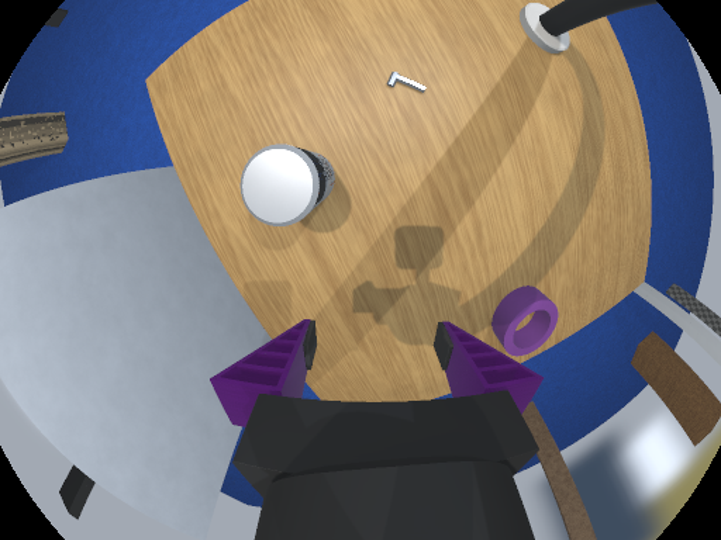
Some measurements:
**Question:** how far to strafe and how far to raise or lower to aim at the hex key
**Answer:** Right 42 millimetres, up 202 millimetres

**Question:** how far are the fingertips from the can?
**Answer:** 127 millimetres

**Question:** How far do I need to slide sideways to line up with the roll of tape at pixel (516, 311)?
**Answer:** Right 220 millimetres

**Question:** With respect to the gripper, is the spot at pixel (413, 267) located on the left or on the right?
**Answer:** Right

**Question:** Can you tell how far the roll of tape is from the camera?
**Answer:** 316 millimetres

